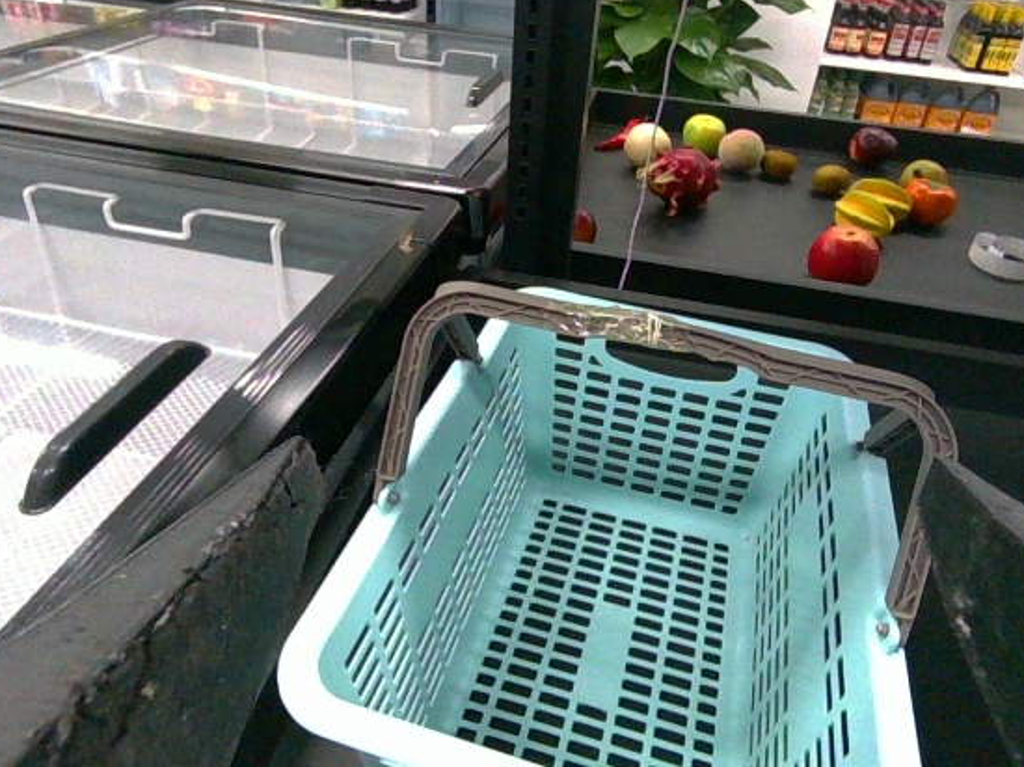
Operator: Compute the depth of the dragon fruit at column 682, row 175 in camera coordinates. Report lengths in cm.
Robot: 122.3 centimetres
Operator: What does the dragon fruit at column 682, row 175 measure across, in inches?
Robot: 4.1 inches
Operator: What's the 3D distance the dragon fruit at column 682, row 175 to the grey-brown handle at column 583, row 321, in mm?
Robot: 900 millimetres
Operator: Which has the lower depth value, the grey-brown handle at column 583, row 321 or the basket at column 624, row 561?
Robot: the grey-brown handle
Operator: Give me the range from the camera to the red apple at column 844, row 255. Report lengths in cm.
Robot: 105.5 centimetres
